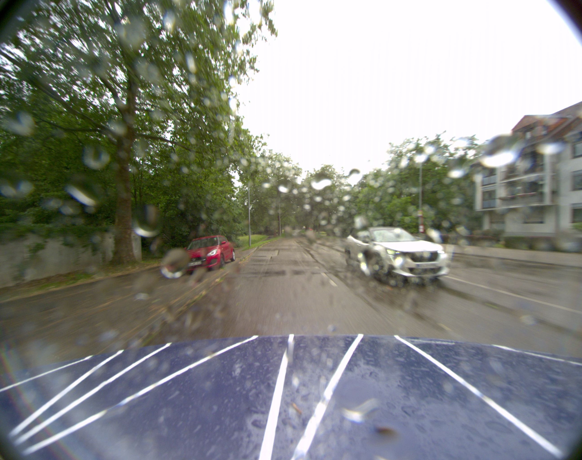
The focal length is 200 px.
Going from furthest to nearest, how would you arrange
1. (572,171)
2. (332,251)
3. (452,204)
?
1. (452,204)
2. (572,171)
3. (332,251)

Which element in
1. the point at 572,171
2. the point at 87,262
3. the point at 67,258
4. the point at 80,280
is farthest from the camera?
the point at 572,171

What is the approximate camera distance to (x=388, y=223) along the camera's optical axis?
30.7 m

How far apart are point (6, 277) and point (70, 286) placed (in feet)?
6.24

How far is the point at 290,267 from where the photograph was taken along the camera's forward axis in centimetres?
871

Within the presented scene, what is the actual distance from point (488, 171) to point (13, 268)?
37.4 m

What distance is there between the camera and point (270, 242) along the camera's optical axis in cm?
2844

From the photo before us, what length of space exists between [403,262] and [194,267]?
6871 millimetres

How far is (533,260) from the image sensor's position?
909 centimetres

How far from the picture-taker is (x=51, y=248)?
8.38 metres

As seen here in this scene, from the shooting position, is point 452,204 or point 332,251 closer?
point 332,251

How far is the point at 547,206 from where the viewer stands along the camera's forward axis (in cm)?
1877

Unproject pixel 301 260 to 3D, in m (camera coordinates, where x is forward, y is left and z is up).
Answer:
(10.30, -0.48, -1.44)

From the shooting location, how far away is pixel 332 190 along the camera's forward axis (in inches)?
1892

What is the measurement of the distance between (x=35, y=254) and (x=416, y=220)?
1161 inches

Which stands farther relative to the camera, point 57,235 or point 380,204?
point 380,204

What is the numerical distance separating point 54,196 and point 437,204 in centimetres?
4154

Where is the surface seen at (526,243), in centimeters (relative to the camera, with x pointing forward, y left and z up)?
(1297, -1485, -69)

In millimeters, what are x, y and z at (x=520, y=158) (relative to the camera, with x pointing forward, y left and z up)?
(19780, -22075, 7127)

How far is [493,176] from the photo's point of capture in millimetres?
22872

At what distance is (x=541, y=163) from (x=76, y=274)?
3597 centimetres

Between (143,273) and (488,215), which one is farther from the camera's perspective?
(488,215)

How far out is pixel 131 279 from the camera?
8.64m
